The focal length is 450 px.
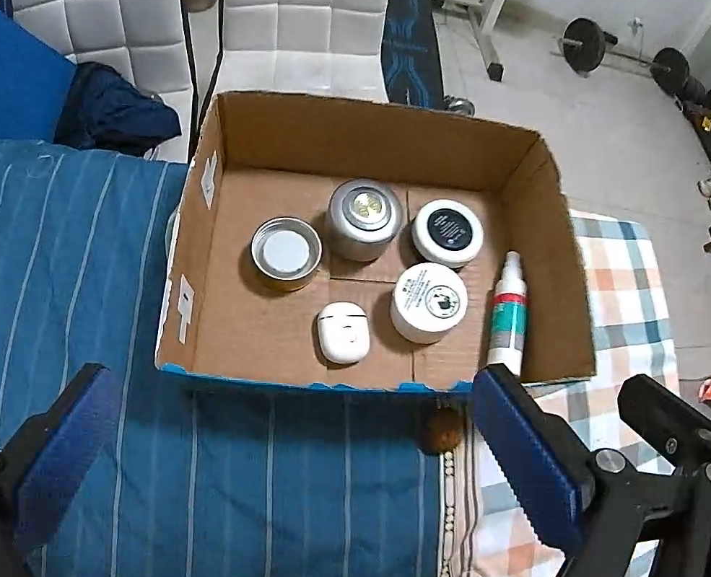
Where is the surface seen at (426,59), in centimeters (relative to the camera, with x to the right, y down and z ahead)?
(27.0, -78.7, 139.0)

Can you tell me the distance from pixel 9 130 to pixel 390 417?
0.749m

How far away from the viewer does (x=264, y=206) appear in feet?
1.416

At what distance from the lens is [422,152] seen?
1.424 feet

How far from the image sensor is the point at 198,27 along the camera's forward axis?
1480mm

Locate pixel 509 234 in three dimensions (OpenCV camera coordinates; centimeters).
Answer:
(17.2, -5.6, 46.8)

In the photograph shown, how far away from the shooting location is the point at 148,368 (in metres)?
0.354

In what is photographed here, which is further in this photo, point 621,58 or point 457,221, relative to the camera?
point 621,58

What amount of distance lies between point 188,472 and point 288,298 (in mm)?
180

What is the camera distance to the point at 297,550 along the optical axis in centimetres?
32.5

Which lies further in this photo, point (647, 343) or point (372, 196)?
point (647, 343)

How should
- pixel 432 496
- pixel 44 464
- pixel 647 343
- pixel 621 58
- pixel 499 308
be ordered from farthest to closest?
pixel 621 58 > pixel 647 343 > pixel 499 308 > pixel 432 496 > pixel 44 464

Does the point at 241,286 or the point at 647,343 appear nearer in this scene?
the point at 241,286

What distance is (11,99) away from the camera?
0.543 metres

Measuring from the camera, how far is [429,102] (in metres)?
1.350

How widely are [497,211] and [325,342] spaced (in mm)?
252

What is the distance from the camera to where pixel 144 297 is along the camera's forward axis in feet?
1.233

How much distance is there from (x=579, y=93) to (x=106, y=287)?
2.161 meters

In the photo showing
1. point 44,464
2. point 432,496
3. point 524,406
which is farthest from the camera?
point 432,496

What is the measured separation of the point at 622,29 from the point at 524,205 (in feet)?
7.950

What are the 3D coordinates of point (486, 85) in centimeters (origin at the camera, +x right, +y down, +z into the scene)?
(57.3, -82.1, 165.5)

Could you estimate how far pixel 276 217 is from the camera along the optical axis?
428mm

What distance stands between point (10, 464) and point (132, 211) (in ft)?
1.297
